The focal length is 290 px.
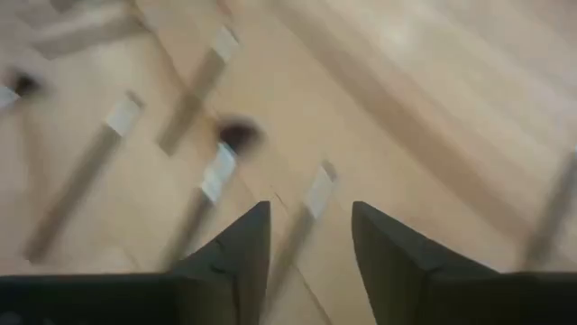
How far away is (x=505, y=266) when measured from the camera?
17.1cm

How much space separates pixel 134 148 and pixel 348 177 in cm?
16.0

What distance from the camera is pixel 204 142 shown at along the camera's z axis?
0.221 meters

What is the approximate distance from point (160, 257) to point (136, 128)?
106 millimetres

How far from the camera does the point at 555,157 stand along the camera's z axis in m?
0.202

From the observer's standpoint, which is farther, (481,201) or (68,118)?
(68,118)

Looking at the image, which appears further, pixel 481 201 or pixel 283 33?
pixel 283 33

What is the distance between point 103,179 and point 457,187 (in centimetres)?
24.8

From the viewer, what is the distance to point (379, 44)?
0.850 ft

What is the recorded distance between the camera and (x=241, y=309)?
60 mm

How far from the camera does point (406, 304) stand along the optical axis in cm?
6.9

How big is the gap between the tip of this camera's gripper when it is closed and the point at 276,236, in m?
0.083

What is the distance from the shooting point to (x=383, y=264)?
0.079 meters

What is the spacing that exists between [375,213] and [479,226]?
0.425 ft

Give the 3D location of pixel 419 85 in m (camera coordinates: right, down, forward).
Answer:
(0.108, -0.064, 0.236)

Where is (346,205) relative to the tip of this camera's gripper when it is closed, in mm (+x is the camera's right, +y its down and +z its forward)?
(30, 8, 84)

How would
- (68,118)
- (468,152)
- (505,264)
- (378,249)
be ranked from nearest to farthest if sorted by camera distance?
(378,249), (505,264), (468,152), (68,118)

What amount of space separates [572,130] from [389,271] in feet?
0.759

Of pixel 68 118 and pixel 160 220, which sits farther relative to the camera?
pixel 68 118

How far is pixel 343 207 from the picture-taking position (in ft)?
0.632

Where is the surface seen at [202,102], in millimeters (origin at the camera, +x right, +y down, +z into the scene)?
(-68, -51, 239)

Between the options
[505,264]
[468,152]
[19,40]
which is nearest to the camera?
[505,264]

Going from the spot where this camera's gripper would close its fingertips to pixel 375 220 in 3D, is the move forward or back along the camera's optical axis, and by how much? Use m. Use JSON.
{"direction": "back", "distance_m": 0.021}

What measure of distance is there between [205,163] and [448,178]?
0.170 metres

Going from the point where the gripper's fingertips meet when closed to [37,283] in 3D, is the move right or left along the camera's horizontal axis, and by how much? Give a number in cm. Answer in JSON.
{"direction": "left", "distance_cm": 4.0}

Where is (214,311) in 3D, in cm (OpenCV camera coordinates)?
(-1.1, 2.2, 4.3)

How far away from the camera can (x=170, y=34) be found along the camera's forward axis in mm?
279
